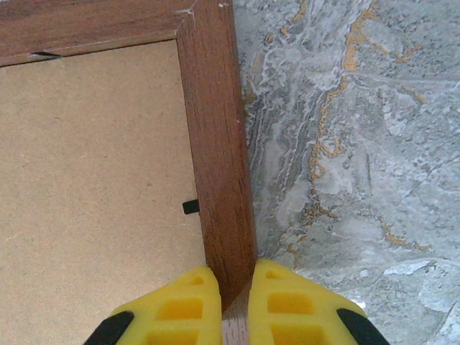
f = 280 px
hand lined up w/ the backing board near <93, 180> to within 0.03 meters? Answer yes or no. No
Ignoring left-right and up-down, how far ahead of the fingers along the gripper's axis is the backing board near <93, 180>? 2 centimeters
